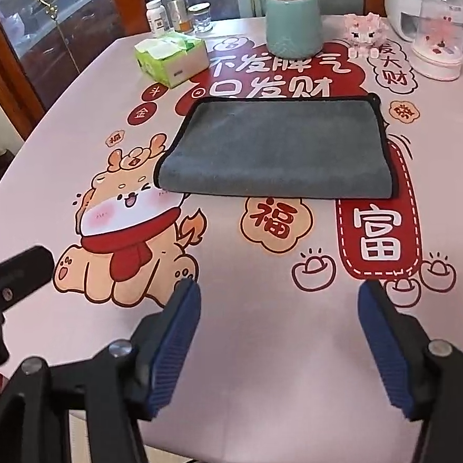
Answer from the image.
Q1. If you measured from the camera, would the grey towel at pixel (232,148) or the teal container at pixel (293,17) be closer?
A1. The grey towel is in front.

Q2. Camera-to-green tissue pack at pixel (173,57) range (millimetres)?
A2. 526 mm.

Q3. Okay, and how long is the grey towel at pixel (232,148) (millimetres)?
A3. It measures roughly 295 mm.

